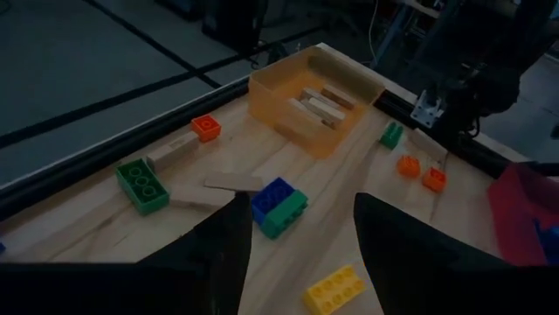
Question: Would shifting the green brick @ (148, 195) to the right, in the camera's view, reduce its clearance from the yellow brick @ (334, 291)?
Answer: yes

Question: If y grows downward from the top of the photo, does the yellow brick @ (334, 291) have a bigger y than the green brick @ (148, 195)?
Answer: yes

Question: Ranking the objects by how close they appear to the image's bottom edge, closest first, does the yellow brick @ (334, 291) rank above the narrow wooden block @ (162, 157)?
Answer: yes

Question: Someone directly behind the camera, looking where it looks, wants to face the narrow wooden block @ (162, 157). Should they turn left or right?
Answer: left

Question: Camera's-eye view: which sideways move, left or right, would risk hitting the green brick @ (148, 195)?
Answer: left

Question: Suppose the picture is rotated 180 degrees. Which side of the gripper would the yellow brick @ (334, 291) then be on, right or left?
Answer: left

